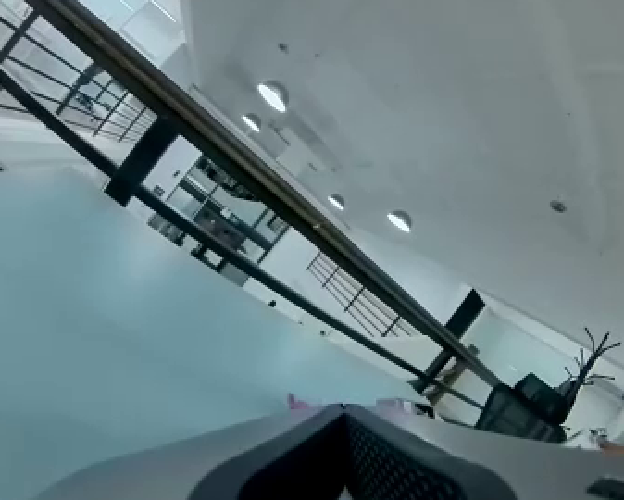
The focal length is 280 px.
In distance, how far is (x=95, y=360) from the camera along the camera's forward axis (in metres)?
0.193

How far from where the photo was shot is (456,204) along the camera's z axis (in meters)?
4.037

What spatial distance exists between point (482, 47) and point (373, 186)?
3.356 m

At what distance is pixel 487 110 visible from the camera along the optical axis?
8.259 ft

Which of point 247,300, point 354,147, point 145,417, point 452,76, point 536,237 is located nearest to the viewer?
point 145,417

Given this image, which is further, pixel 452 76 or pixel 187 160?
pixel 187 160

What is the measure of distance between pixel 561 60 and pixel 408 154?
8.195 feet

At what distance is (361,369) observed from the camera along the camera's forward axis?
76.4cm

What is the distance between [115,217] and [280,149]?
6.047 m

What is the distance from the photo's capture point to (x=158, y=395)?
8.40 inches

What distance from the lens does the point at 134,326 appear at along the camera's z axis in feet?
0.882

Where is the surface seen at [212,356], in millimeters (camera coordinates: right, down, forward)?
(-125, 130, 329)

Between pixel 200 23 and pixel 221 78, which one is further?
pixel 221 78

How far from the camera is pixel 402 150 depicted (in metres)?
3.971

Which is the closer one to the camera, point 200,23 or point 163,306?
point 163,306

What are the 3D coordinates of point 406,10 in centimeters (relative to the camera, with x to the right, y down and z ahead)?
(84.3, -235.6, 216.9)

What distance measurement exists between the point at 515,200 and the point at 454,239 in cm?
167.1

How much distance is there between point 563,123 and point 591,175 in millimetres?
681

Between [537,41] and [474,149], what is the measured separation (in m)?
1.533

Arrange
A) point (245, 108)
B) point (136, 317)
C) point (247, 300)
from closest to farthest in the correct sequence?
1. point (136, 317)
2. point (247, 300)
3. point (245, 108)

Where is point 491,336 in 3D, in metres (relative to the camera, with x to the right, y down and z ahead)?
(3.326, 1.611, 4.459)

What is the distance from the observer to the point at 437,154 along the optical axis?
3.544 meters

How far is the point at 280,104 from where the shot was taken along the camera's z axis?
11.510 ft
